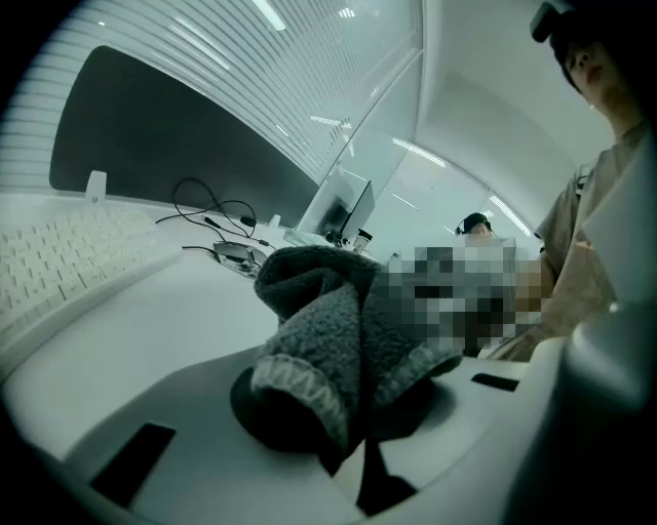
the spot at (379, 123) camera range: 78 cm
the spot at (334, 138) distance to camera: 60 cm
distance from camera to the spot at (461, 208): 153 cm
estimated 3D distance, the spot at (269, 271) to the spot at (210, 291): 14 cm
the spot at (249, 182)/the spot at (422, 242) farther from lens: the spot at (422, 242)
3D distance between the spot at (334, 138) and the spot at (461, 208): 188 cm
